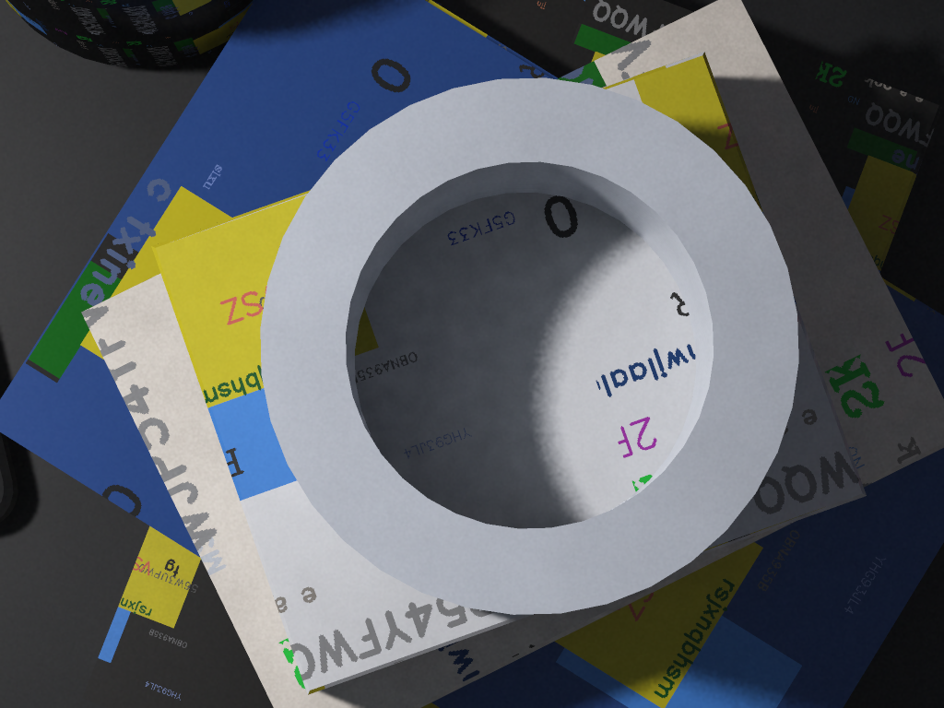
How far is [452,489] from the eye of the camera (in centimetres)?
66.0

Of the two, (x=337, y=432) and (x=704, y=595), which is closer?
(x=337, y=432)

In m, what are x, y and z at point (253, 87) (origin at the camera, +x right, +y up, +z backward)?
(-0.052, 0.064, -0.714)

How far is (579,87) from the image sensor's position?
61.8 centimetres

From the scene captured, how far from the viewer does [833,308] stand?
696 mm

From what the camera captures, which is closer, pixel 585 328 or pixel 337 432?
pixel 337 432

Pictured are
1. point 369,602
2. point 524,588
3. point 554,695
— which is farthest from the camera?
point 554,695

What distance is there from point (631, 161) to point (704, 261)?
0.026m

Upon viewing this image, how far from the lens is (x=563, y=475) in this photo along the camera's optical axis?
2.165 feet

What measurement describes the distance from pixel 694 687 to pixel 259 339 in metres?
0.135

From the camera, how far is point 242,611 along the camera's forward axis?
2.265ft

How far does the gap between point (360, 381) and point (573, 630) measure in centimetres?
8.1

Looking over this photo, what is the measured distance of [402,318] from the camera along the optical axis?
0.663 meters

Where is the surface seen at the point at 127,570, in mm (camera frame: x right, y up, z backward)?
(-87, -55, -752)

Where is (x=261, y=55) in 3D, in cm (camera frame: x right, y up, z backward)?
(-5.1, 7.2, -71.4)

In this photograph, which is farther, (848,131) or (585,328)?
(848,131)

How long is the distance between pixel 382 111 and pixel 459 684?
13.8 cm

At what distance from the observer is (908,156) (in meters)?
0.730

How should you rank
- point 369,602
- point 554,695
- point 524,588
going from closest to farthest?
point 524,588 < point 369,602 < point 554,695

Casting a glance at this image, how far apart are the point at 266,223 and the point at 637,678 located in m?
0.141

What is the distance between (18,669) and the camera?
750 mm

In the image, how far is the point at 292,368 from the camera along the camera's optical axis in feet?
2.013

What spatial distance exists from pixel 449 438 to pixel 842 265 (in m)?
0.106
